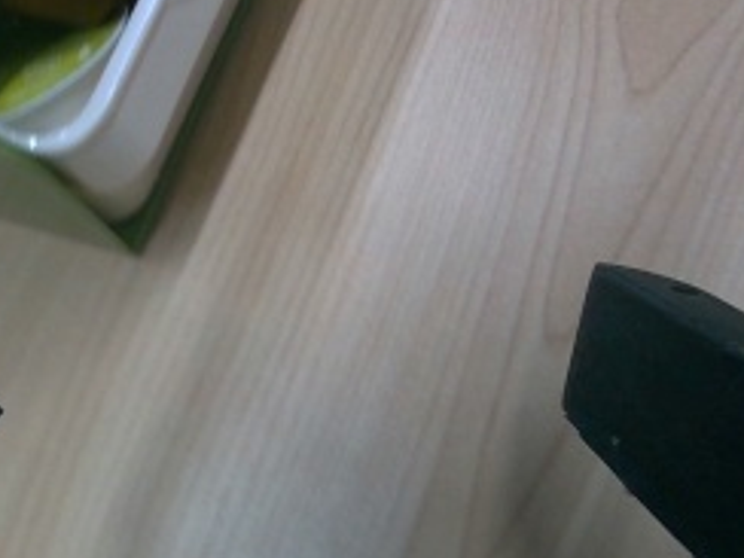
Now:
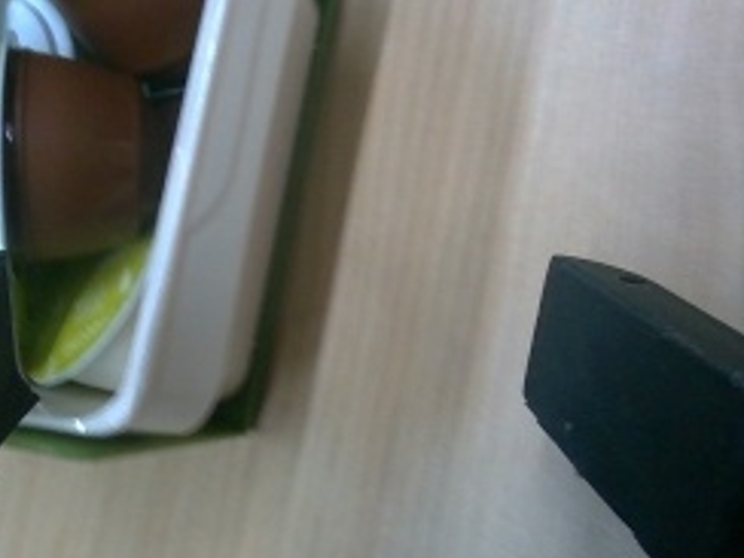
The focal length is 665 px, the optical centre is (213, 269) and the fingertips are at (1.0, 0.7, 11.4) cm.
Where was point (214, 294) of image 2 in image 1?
[170, 68]
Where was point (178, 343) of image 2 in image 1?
[133, 92]
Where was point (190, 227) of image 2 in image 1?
out of view
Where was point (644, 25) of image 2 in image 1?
out of view
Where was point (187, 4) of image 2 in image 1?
out of view
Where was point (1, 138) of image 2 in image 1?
out of view
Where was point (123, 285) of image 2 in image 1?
[81, 54]
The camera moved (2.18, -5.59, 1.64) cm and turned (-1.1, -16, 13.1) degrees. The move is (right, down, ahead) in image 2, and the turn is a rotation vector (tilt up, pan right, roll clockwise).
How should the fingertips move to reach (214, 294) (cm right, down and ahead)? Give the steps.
In image 1: (170, 68)
Lens distortion: small
Without the rotation = (170, 68) rotated by (1.1, 16, -13.1) degrees = (309, 45)
Parallax in y = 45 - 294 = -249 px
Pixels from centre = 45 - 269 = -224 px
Depth = (focal length * move down - pixels from centre * move ahead) / parallax = (665 * (-5.59) - (-224) * 1.64) / (-249) = (-3717.35 - (-367.36)) / (-249) = -3349.99 / (-249) = 13.5 cm
Right of the camera = (x - centre x) * depth / focal length = (214 - 213) * 13.5 / 665 = 0.0 cm
Down from the camera = (y - centre y) * depth / focal length = (294 - 269) * 13.5 / 665 = 0.5 cm
From the fingertips = (right, down, depth) - fingertips = (0.0, 0.5, 13.5) - (1.0, 0.7, 11.4) = (-1.0, -0.2, 2.1) cm
Between the fingers? no
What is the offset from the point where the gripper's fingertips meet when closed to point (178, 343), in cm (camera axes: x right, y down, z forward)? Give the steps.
In image 1: (133, 92)
Lens distortion: small
Without the rotation = (133, 92) rotated by (1.1, 16, -13.1) degrees = (278, 80)
Parallax in y = 80 - 343 = -263 px
Pixels from centre = 80 - 269 = -189 px
Depth = (focal length * move down - pixels from centre * move ahead) / parallax = (665 * (-5.59) - (-189) * 1.64) / (-263) = (-3717.35 - (-309.96)) / (-263) = -3407.39 / (-263) = 13.0 cm
Right of the camera = (x - centre x) * depth / focal length = (178 - 213) * 13.0 / 665 = -0.7 cm
Down from the camera = (y - centre y) * depth / focal length = (343 - 269) * 13.0 / 665 = 1.4 cm
From the fingertips = (right, down, depth) - fingertips = (-0.7, 1.4, 13.0) - (1.0, 0.7, 11.4) = (-1.7, 0.7, 1.6) cm
Between the fingers? maybe
